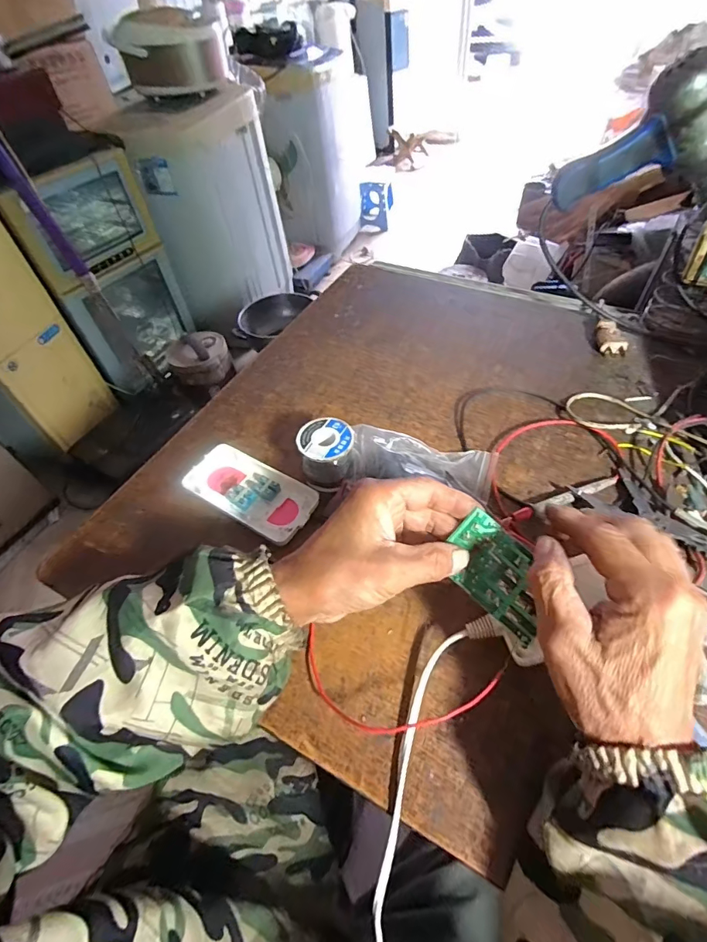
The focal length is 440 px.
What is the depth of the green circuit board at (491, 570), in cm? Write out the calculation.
Endpoints: (447, 537), (535, 619)
Real size ≈ 8.3 cm
Apparent size = √((535 - 447)² + (619 - 537)²) = 120 px
Distance from the camera = focal length · real size / apparent size = 440 · 8.3 / 120 = 30.4 cm
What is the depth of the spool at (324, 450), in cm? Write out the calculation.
Endpoints: (326, 417), (326, 492)
Real size ≈ 7.2 cm
Apparent size = 492 - 417 = 75 px
Distance from the camera = focal length · real size / apparent size = 440 · 7.2 / 75 = 42.2 cm
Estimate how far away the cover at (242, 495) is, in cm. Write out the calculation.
Endpoints: (198, 461), (303, 527)
Real size ≈ 11.7 cm
Apparent size = √((303 - 198)² + (527 - 461)²) = 124 px
Distance from the camera = focal length · real size / apparent size = 440 · 11.7 / 124 = 41.5 cm
